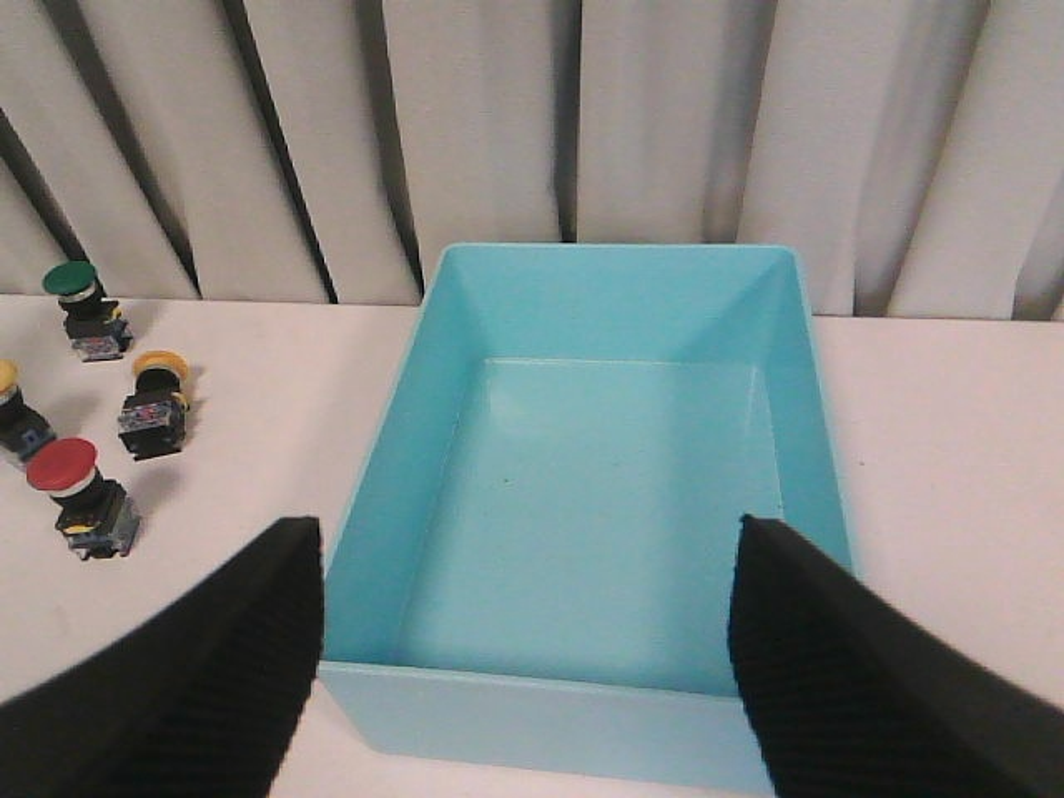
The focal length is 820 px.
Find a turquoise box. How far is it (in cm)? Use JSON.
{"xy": [600, 403], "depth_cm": 57.4}
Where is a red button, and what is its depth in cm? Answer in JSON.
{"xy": [64, 461], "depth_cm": 47.1}
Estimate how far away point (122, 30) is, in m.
0.529
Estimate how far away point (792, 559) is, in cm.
9.8
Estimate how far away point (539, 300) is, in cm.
57.9
